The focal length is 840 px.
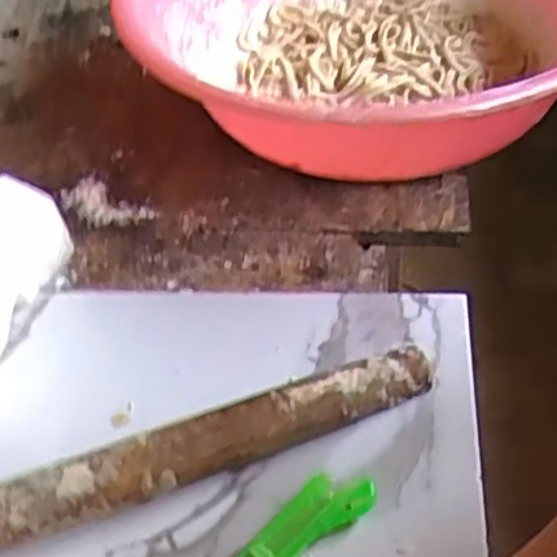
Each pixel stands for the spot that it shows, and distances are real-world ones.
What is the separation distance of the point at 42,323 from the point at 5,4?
1.549 feet

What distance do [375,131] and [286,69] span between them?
0.747 feet

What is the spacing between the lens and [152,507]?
48.1cm

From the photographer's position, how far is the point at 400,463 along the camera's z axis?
49.0 centimetres

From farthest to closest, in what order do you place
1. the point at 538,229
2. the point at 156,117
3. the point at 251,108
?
1. the point at 538,229
2. the point at 156,117
3. the point at 251,108

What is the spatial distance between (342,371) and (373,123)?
161 millimetres

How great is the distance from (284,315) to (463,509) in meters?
0.182

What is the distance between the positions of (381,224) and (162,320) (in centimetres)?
18.0

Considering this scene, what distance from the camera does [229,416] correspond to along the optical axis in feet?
1.606

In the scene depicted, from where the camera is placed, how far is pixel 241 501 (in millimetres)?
479

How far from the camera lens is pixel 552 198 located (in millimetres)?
1363

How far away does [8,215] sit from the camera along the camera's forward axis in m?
0.567

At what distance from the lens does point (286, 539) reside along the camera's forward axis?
452mm

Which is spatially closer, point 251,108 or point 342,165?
point 251,108

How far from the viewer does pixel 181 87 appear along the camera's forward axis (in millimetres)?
592

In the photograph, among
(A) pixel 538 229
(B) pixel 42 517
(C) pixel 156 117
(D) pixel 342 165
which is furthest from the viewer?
(A) pixel 538 229

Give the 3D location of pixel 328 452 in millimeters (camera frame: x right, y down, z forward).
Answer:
(29, 102, 491)

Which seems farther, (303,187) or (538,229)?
(538,229)

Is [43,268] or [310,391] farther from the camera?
[43,268]

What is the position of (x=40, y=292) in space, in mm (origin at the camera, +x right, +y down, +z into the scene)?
(-167, 10, 600)

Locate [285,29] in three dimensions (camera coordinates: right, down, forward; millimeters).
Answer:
(7, -240, 816)

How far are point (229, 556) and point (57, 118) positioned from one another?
1.550 ft

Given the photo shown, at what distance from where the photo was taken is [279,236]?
25.01 inches
